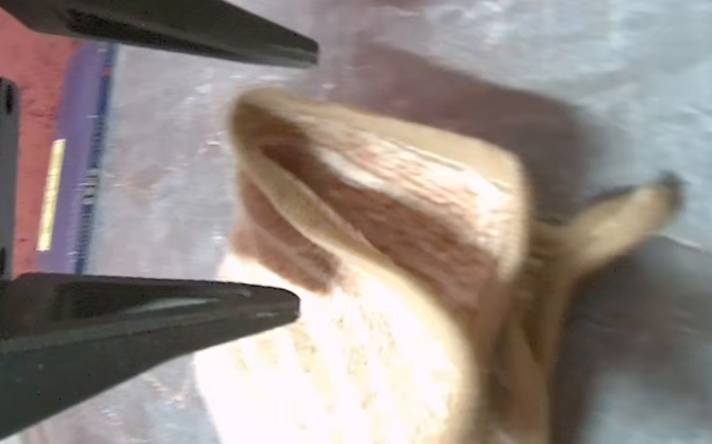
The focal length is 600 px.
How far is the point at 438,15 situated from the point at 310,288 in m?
0.09

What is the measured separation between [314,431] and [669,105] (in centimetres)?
12.0

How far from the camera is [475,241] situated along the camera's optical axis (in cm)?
14.2

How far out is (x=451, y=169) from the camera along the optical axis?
0.485 ft

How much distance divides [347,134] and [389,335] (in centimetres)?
5.6

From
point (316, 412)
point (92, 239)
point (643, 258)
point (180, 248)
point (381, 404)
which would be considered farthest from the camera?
point (92, 239)

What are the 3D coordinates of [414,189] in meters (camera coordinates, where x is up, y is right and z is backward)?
(0.008, 0.016, -0.155)

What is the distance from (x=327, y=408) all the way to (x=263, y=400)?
0.115ft

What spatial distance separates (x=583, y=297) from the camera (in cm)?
14.0

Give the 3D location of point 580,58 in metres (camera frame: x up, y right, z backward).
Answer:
(0.039, 0.057, -0.148)

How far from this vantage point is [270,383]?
0.19m

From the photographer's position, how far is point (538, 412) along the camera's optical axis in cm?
13.1

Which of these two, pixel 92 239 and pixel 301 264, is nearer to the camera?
pixel 301 264

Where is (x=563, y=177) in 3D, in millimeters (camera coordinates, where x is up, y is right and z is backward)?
(11, 52, -147)

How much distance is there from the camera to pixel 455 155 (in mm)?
147

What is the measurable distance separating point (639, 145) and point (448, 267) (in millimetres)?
51

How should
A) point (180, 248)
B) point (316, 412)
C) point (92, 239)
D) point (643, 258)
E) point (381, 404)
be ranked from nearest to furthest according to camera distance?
point (643, 258)
point (381, 404)
point (316, 412)
point (180, 248)
point (92, 239)

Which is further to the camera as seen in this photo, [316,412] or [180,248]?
[180,248]

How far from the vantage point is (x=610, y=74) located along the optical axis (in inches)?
5.52

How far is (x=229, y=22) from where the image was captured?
0.503 feet

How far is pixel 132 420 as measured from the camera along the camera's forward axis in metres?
0.37

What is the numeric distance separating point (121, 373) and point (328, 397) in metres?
0.05

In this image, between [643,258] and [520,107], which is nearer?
[643,258]
